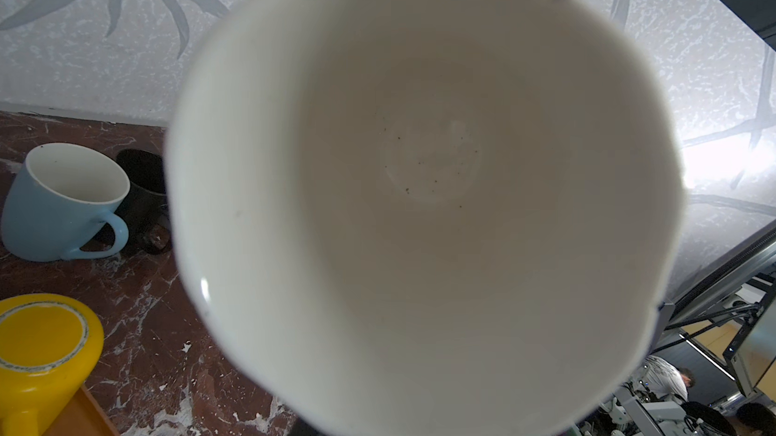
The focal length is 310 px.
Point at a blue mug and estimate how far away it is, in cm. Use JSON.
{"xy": [47, 190], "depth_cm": 29.5}
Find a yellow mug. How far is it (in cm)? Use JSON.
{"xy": [22, 353], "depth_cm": 21.4}
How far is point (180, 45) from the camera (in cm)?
60.8
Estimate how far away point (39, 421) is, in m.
0.216
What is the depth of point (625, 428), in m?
1.147
